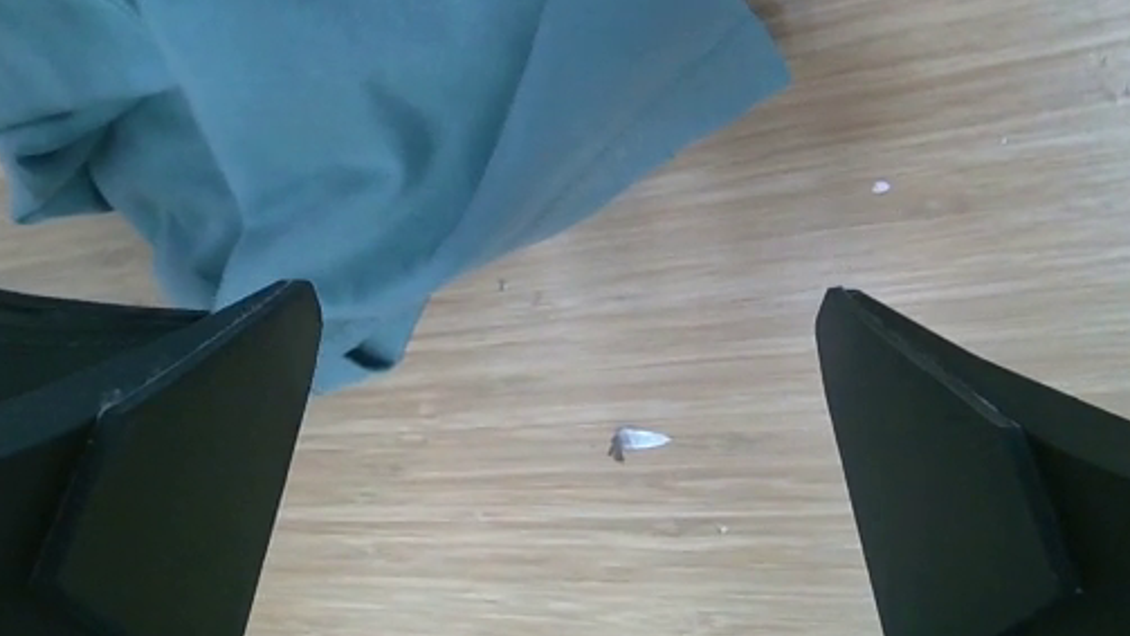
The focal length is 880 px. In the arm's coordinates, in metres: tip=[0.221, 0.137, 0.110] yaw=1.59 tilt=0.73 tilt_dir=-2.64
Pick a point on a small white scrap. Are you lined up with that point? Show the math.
Small white scrap: at (641, 443)
Where the gripper would land, going straight down: (706, 192)
Gap right in the image ≈ -0.017 m
Gap up in the image ≈ -0.080 m
Image right, in the arm's axes = (cos(yaw), sin(yaw)) = (cos(1.59), sin(1.59)) = (-0.019, 1.000)
Image up, in the arm's axes = (-sin(yaw), cos(yaw)) = (-1.000, -0.019)
Move = gap right × image right + gap up × image up = -0.017 × (-0.019, 1.000) + (-0.080) × (-1.000, -0.019) = (0.080, -0.015) m
New position = tip + move = (0.221, 0.137) + (0.080, -0.015) = (0.301, 0.122) m
Length of the move = √(0.080² + (-0.015)²) = 0.081 m
Lined up (within 0.02 m)? 0.081 ≥ 0.02, so no
